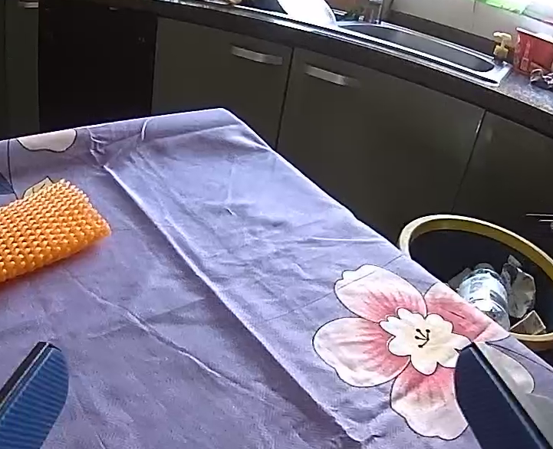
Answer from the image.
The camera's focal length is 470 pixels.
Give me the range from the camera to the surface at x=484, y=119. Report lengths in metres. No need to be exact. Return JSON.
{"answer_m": 0.79}
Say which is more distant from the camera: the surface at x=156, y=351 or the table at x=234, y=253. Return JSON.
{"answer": "table at x=234, y=253"}
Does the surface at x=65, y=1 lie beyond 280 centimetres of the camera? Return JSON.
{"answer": false}
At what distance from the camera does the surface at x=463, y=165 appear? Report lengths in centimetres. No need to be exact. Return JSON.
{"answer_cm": 85}
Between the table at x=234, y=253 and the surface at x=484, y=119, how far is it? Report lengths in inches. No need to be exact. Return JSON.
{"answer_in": 24}
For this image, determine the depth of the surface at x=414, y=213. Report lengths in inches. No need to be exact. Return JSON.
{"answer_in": 37}
